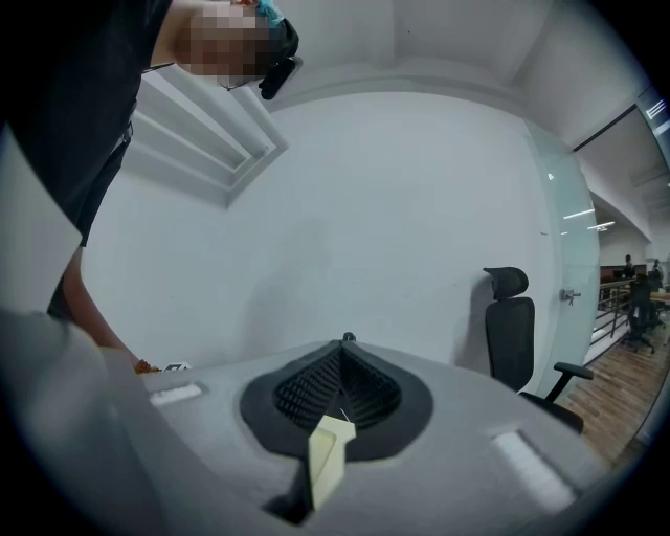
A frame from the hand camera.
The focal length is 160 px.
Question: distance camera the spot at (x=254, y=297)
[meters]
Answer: 1.02 meters

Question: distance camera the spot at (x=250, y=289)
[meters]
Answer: 1.03 meters

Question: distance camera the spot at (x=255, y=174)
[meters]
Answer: 1.10 meters

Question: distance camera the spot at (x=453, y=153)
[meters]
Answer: 0.80 meters

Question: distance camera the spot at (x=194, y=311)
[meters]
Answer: 0.86 meters

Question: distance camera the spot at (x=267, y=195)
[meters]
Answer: 1.05 meters

